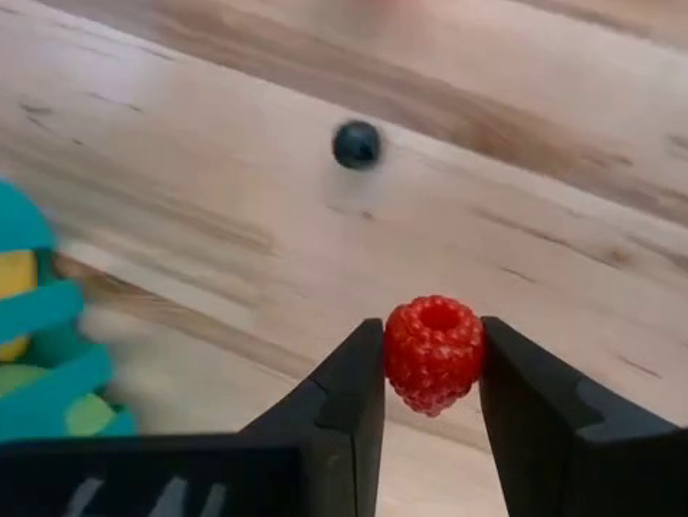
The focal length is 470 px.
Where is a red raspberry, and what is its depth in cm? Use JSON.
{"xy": [432, 352], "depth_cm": 9.5}
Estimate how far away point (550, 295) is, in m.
0.15
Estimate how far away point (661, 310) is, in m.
0.14
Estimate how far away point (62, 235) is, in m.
0.18
